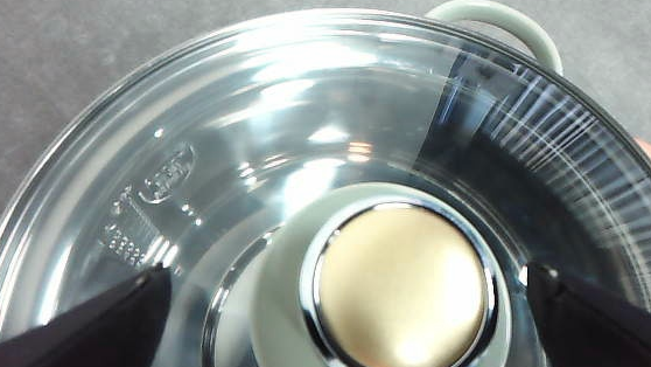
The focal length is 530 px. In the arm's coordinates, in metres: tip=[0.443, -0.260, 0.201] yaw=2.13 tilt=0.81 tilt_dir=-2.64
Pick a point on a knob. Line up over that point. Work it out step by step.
Knob: at (393, 292)
Spot straight below the gripper: (348, 277)
Gap right in the picture ≈ 0.010 m
Gap up in the picture ≈ -0.005 m
Picture right, in the arm's axes = (cos(yaw), sin(yaw)) = (cos(2.13), sin(2.13)) = (-0.531, 0.848)
Picture up, in the arm's axes = (-sin(yaw), cos(yaw)) = (-0.848, -0.531)
Move = gap right × picture right + gap up × picture up = 0.010 × (-0.531, 0.848) + (-0.005) × (-0.848, -0.531) = (-0.001, 0.011) m
Goal = tip + move = (0.443, -0.260) + (-0.001, 0.011) = (0.442, -0.249) m
Distance to move = √((-0.001)² + 0.011²) = 0.011 m
Lined up already (within 0.02 m)? 0.011 < 0.02, so yes
